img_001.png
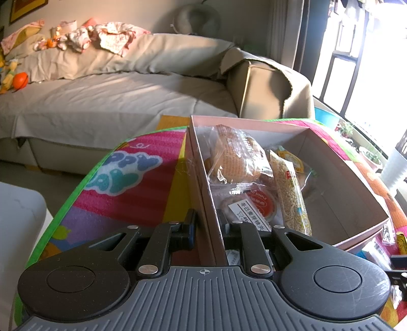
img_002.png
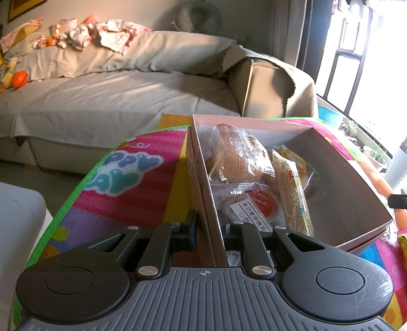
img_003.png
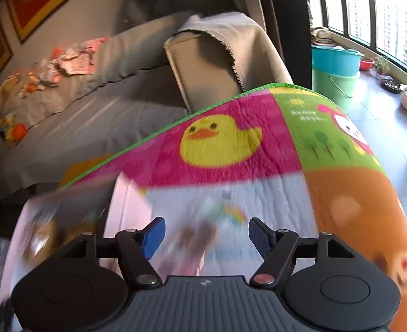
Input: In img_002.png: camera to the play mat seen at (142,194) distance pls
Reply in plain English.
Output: Estimated at 21.1 cm.
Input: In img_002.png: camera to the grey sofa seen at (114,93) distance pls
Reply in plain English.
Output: Somewhere near 70.8 cm.
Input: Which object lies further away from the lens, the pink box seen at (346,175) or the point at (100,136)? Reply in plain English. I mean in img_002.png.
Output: The point at (100,136), by depth.
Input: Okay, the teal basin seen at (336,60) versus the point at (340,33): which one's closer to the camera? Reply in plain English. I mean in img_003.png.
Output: Looks like the teal basin seen at (336,60).
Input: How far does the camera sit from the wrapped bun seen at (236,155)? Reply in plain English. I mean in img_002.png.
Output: It's 19.9 cm away.
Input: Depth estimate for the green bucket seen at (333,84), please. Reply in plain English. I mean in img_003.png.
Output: That's 88.0 cm.
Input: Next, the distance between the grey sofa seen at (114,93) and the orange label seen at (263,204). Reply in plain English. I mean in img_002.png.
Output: I'd say 75.9 cm.
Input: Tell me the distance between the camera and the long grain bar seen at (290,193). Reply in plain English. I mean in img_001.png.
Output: 19.1 cm or so.
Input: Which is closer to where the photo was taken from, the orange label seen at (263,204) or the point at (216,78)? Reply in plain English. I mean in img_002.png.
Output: The orange label seen at (263,204) is closest.
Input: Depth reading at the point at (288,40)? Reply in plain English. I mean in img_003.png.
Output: About 74.1 cm.
